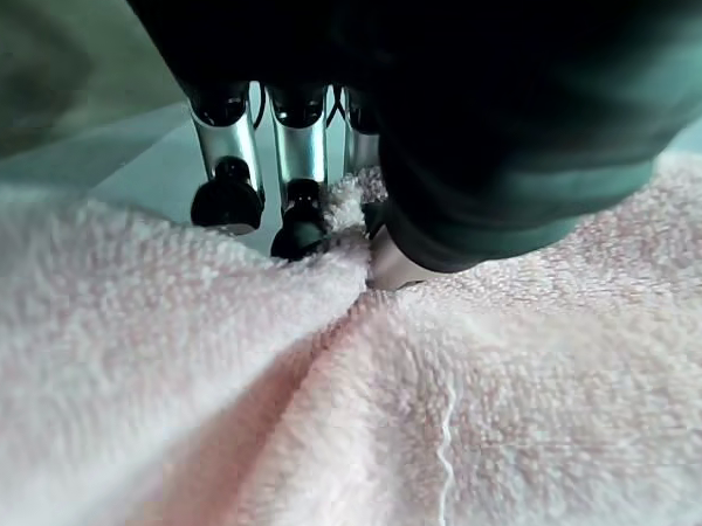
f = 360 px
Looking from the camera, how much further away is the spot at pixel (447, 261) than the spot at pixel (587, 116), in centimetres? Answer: 4.0 centimetres.
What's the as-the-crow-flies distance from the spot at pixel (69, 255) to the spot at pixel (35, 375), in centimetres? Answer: 3.0 centimetres.
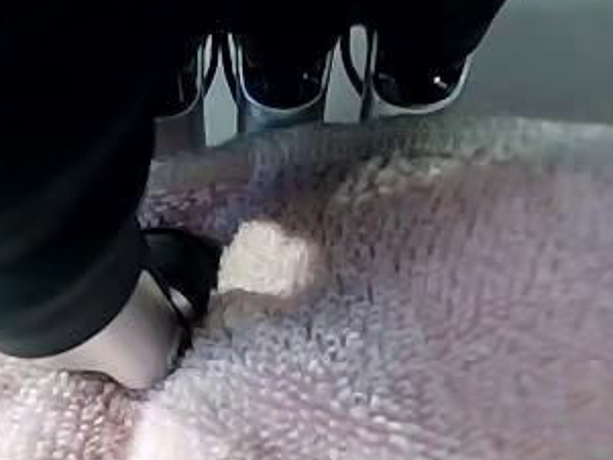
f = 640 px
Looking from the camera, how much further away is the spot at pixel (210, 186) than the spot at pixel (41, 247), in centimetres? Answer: 2.5 centimetres.
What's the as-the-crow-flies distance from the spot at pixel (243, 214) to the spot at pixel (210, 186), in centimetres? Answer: 0.8 centimetres.
